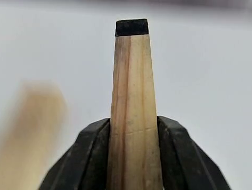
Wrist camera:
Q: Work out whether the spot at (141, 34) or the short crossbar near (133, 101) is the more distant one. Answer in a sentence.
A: I think the spot at (141, 34).
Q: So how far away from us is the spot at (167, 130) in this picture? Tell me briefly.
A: Looks like 2.9 in.
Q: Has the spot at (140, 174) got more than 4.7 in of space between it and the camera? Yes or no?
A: no
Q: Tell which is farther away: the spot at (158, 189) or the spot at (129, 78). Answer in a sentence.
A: I'd go with the spot at (129, 78).
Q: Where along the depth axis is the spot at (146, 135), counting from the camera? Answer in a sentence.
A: I'd say 3.4 in.
